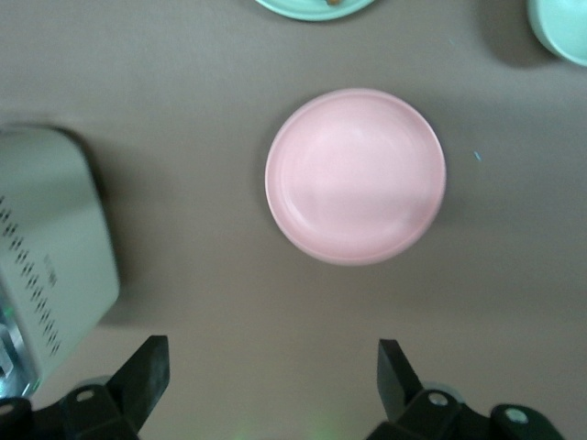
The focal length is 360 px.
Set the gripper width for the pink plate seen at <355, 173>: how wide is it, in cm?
roughly 20.3 cm
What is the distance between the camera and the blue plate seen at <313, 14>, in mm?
roughly 340 mm
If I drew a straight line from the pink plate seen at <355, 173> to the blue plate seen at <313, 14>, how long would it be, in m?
roughly 0.169 m
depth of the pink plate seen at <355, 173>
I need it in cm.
roughly 41.2 cm
